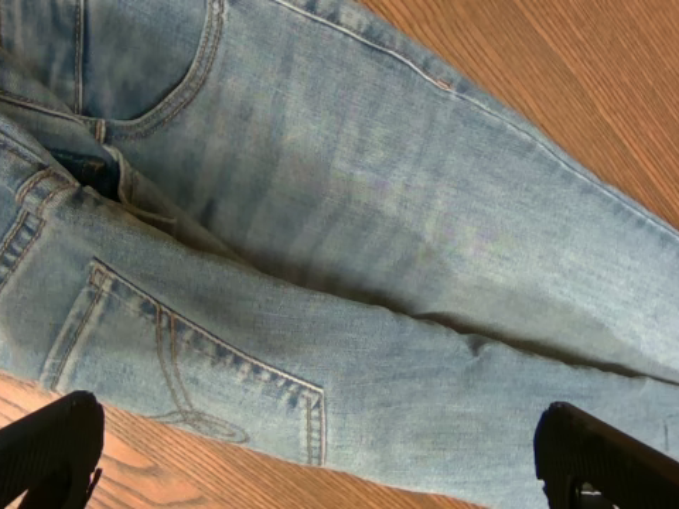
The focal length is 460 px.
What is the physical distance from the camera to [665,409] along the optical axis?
381 mm

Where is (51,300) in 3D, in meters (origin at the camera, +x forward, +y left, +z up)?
(0.215, 0.139, -0.022)

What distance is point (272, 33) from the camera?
10.28 inches

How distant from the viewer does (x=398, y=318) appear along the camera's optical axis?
302 mm

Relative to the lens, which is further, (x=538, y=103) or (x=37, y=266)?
(x=538, y=103)

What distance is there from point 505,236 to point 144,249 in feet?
0.758

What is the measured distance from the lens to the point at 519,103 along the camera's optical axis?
308 millimetres

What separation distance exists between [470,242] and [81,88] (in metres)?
0.252

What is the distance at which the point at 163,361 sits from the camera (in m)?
0.234

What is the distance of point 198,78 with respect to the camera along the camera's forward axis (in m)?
0.255

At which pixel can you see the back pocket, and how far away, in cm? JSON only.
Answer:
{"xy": [208, 375], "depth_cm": 24.3}

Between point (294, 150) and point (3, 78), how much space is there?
15.1 cm

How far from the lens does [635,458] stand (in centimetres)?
7.0

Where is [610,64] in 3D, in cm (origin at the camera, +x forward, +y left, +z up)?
(32.0, -18.6, 13.1)

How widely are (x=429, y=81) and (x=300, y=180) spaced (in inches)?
4.04

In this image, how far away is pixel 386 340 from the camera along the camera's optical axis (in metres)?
0.299

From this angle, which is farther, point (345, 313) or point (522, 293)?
point (522, 293)

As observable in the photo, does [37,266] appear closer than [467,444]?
Yes
